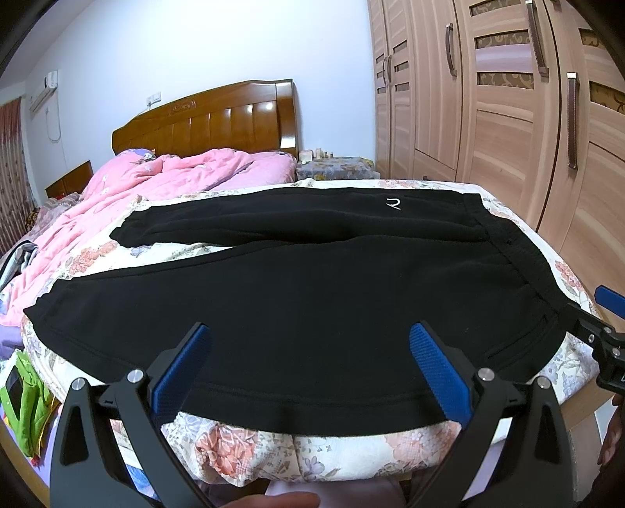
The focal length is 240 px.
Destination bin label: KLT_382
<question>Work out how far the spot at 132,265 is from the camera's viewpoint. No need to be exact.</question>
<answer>14 inches</answer>
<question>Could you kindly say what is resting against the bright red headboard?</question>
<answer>The headboard is actually brown rather than bright red, and pink bedding lies by it.</answer>
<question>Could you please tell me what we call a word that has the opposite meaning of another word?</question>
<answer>An antonym</answer>
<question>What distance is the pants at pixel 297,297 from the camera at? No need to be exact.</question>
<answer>10 inches</answer>
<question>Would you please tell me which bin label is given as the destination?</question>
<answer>The destination bin label is KLT_382.</answer>
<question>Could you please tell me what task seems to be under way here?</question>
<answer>Folding or arranging clothing</answer>
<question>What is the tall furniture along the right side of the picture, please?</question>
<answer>A wooden wardrobe</answer>
